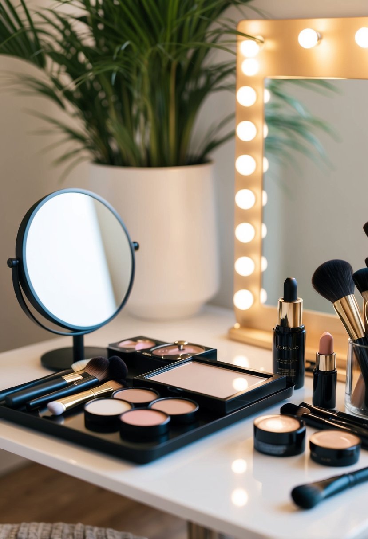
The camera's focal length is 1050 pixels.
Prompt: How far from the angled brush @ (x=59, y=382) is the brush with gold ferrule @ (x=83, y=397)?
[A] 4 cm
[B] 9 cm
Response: A

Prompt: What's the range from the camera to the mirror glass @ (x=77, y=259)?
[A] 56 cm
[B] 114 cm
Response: B

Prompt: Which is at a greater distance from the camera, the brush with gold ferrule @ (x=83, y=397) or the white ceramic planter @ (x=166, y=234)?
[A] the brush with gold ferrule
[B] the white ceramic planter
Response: B

